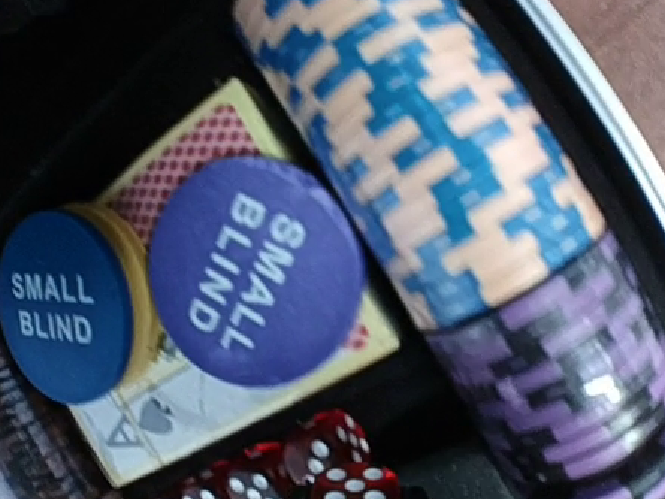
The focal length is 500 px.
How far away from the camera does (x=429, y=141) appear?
0.07 meters

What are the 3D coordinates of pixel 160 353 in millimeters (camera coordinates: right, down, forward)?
(-40, 24, 109)

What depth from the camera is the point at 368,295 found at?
9.5 cm

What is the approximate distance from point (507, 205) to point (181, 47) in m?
0.07

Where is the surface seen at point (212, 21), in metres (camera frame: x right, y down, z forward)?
(-0.023, -0.044, 0.089)

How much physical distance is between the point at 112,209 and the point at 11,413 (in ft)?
0.21

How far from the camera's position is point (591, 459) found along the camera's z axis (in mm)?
68

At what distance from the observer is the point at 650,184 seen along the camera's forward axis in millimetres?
73

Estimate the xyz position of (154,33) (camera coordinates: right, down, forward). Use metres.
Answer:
(-0.035, -0.042, 0.088)

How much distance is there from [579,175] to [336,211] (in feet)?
0.14

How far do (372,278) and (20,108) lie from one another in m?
0.09

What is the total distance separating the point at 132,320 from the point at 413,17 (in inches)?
3.28

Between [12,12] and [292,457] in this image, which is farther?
[292,457]

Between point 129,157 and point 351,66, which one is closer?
point 351,66

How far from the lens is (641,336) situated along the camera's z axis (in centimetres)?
6.9

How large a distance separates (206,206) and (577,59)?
0.246 ft

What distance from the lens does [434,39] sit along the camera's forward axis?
0.07m

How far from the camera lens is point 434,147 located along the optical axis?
0.234ft

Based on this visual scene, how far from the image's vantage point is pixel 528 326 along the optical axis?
70 mm

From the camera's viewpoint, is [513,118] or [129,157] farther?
[129,157]

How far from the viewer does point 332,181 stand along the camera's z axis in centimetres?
8.8
